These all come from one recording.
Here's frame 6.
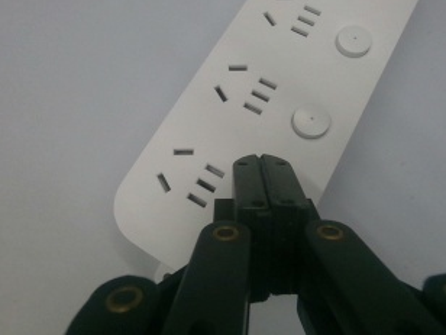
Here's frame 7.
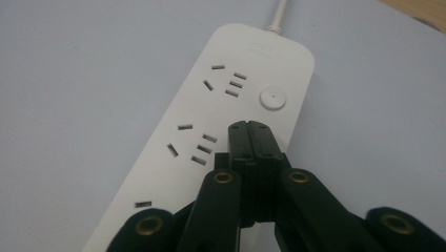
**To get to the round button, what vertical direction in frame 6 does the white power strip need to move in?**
up

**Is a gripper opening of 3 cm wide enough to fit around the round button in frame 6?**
Yes.

